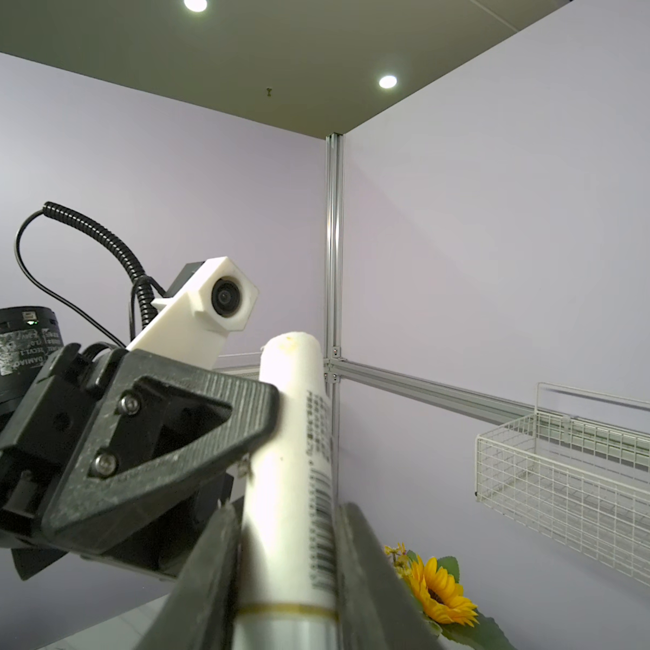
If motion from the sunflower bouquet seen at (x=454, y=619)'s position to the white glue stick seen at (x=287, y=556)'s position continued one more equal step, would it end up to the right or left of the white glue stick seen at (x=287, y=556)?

left

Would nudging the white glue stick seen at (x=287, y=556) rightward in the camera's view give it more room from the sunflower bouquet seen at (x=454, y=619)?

no

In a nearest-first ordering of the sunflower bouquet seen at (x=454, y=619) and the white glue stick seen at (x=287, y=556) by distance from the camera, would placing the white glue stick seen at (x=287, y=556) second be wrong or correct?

wrong

